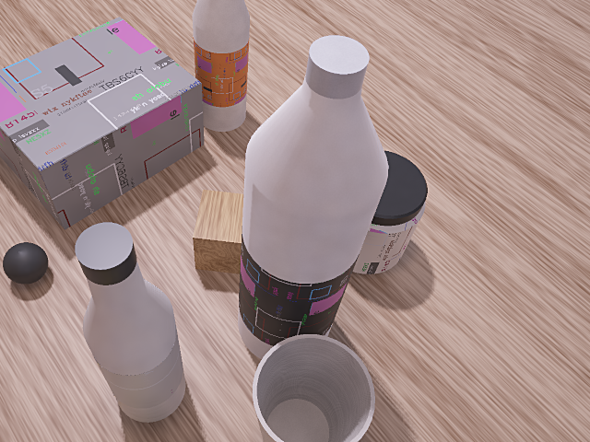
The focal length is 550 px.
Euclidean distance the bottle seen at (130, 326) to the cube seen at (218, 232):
188 millimetres
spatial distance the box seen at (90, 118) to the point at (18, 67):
110 millimetres
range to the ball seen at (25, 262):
490 millimetres
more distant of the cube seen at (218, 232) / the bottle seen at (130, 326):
the cube
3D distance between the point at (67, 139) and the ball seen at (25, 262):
121 millimetres
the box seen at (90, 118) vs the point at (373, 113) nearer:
the box seen at (90, 118)
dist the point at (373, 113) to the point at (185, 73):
254 millimetres
